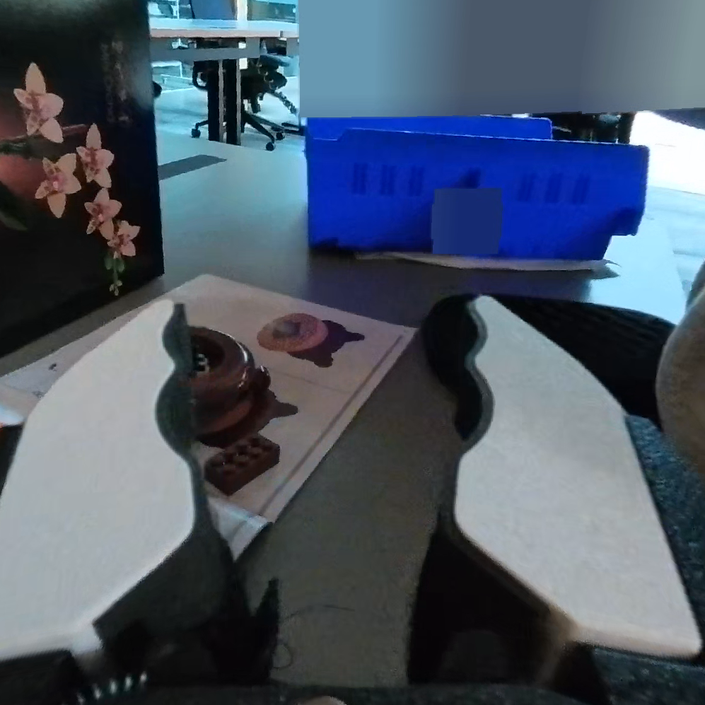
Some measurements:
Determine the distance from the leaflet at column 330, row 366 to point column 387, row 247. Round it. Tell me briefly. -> About 19 cm, straight-line.
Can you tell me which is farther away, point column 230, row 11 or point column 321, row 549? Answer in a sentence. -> Point column 230, row 11 is the farther one.
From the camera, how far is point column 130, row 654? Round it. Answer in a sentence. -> I'd estimate 7 cm.
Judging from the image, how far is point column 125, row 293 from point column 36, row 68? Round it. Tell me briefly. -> Close to 15 cm.
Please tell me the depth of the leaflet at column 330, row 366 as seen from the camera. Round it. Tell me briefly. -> About 34 cm.
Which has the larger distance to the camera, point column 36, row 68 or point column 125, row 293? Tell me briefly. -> Point column 125, row 293, I'd say.
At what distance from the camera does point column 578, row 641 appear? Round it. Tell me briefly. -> 6 cm, roughly.
